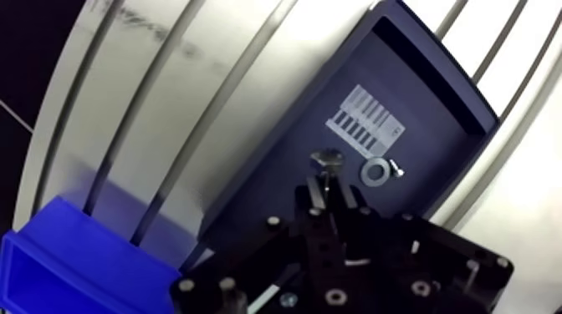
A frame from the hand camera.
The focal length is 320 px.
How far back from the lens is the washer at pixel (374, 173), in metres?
0.229
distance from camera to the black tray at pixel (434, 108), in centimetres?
21.4
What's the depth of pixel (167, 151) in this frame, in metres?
0.225
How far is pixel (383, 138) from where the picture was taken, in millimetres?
220
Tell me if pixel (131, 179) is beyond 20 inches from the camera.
no
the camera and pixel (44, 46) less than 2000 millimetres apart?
yes
